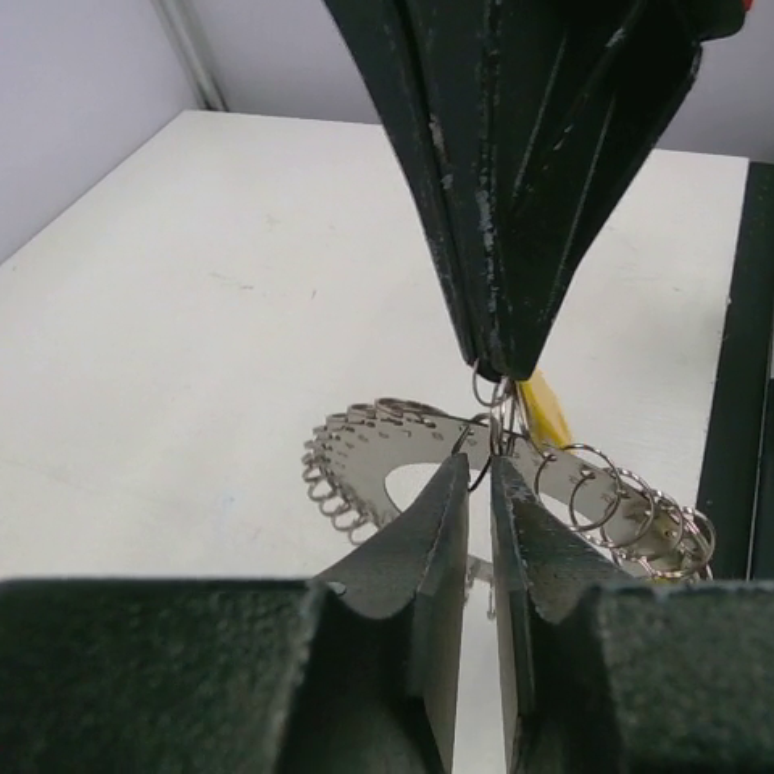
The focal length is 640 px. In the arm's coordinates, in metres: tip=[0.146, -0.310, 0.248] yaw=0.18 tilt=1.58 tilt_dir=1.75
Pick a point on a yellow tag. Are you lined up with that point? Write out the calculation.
Yellow tag: at (550, 431)
Going straight down, the gripper lands at: (531, 719)
Error right in the image ≈ 0.018 m
Error up in the image ≈ 0.016 m
Image right, in the arm's axes = (cos(yaw), sin(yaw)) = (cos(0.18), sin(0.18)) = (0.984, 0.179)
Image up, in the arm's axes = (-sin(yaw), cos(yaw)) = (-0.179, 0.984)
Move = error right * image right + error up * image up = 0.018 * (0.984, 0.179) + 0.016 * (-0.179, 0.984) = (0.015, 0.019) m
Target = tip + move = (0.146, -0.310) + (0.015, 0.019) = (0.161, -0.291) m
Distance to move = sqrt(0.015^2 + 0.019^2) = 0.024 m
Lined up (within 0.02 m)? 0.024 >= 0.02, so no
